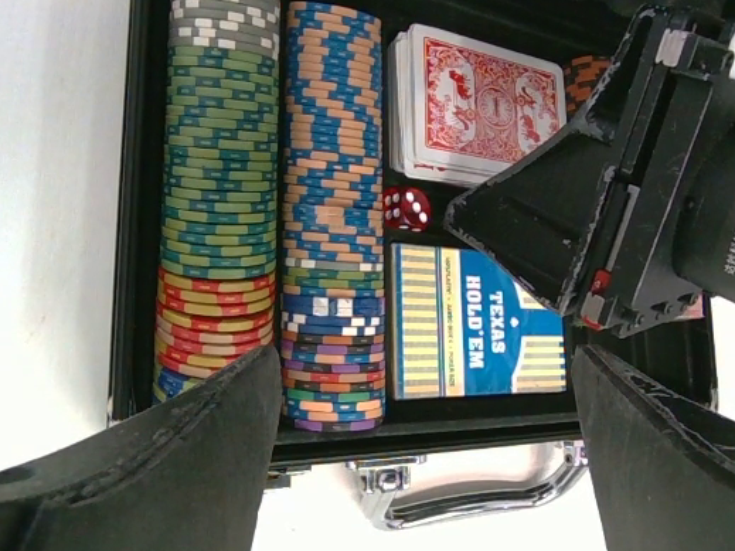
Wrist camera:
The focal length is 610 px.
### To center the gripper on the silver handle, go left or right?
Left.

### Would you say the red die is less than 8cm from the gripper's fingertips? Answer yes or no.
No.

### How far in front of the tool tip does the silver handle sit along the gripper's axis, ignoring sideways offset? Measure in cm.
Approx. 1.1cm.

